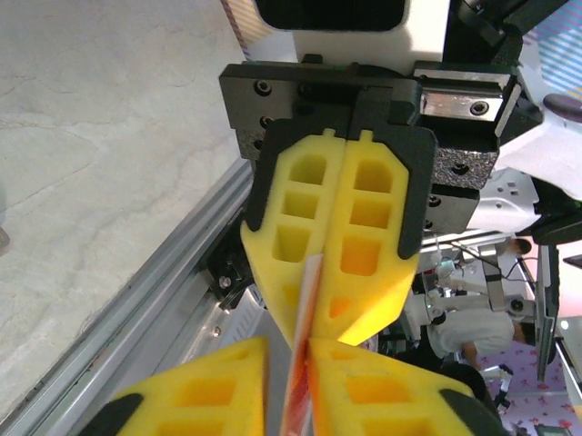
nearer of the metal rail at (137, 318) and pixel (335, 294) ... pixel (335, 294)
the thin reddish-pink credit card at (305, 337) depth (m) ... 0.088
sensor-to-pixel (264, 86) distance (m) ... 0.128
